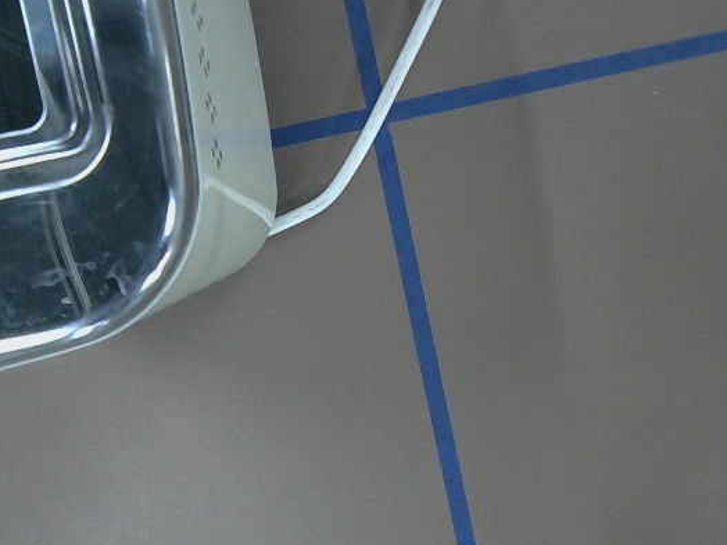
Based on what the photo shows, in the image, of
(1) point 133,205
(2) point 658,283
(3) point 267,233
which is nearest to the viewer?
(1) point 133,205

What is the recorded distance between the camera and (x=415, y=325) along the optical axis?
1.129 feet

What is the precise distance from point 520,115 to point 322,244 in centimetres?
12.3

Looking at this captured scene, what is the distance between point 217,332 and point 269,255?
0.165 ft

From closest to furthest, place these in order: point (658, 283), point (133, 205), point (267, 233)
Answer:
point (133, 205), point (267, 233), point (658, 283)

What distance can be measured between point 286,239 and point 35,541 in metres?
0.22

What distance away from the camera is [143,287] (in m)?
0.16

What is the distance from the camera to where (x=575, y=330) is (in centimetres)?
34.4

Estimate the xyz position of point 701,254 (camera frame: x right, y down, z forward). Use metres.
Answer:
(0.177, -0.009, 0.339)

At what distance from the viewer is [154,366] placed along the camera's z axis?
34.8 cm

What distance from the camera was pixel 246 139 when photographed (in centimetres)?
24.7

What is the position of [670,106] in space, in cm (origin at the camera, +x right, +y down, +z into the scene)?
(15.8, -8.6, 33.2)

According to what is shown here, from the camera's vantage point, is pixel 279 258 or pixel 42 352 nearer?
pixel 42 352

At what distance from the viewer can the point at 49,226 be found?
159 millimetres

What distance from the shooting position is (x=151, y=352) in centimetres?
34.7

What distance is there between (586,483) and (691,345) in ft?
0.30

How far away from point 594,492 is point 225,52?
29.3cm

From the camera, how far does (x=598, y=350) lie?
1.132ft

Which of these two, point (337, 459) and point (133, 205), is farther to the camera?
point (337, 459)

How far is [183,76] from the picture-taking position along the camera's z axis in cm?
16.4

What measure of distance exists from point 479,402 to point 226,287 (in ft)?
0.49

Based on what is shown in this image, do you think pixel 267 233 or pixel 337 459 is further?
pixel 337 459

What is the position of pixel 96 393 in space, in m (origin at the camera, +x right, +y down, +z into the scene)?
(-0.146, 0.066, 0.350)
